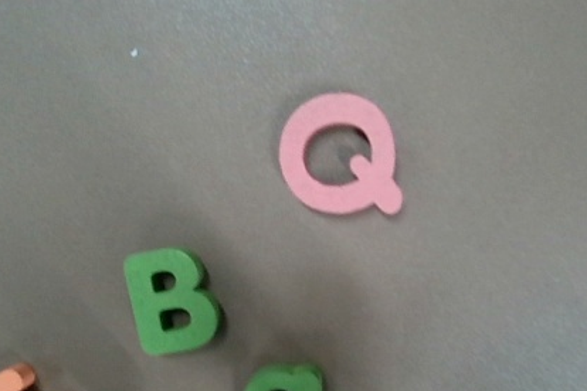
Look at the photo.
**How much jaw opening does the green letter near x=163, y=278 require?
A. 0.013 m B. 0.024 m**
B.

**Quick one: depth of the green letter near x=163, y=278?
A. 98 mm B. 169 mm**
B.

